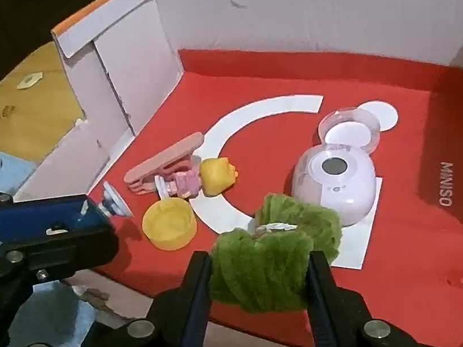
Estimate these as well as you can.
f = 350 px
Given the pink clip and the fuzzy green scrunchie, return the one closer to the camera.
The fuzzy green scrunchie, by the look of it.
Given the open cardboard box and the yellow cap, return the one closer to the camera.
The yellow cap, by the look of it.
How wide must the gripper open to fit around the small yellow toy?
Close to 23 mm.
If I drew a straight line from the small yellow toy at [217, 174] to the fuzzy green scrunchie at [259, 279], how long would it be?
They're about 111 mm apart.
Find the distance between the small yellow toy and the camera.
Roughly 207 mm from the viewpoint.
